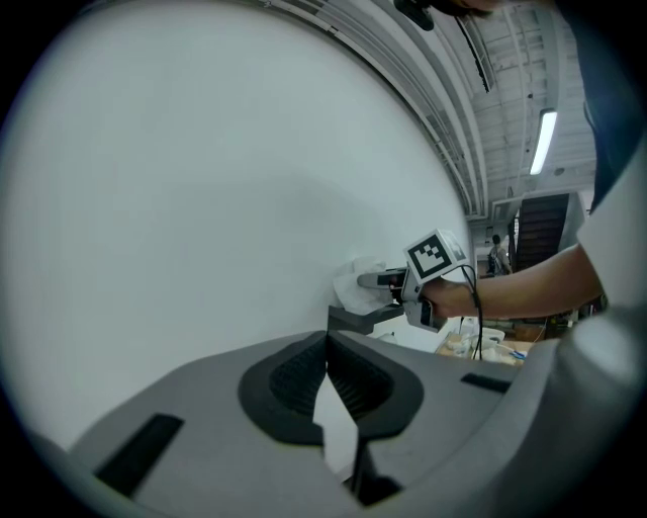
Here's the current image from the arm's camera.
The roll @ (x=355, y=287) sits 32.2cm from the camera.
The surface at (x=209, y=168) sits 19.2cm from the camera.
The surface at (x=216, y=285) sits 19.7cm from the camera.
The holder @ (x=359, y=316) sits 25.3cm from the camera.
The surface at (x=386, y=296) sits 30.6cm from the camera.
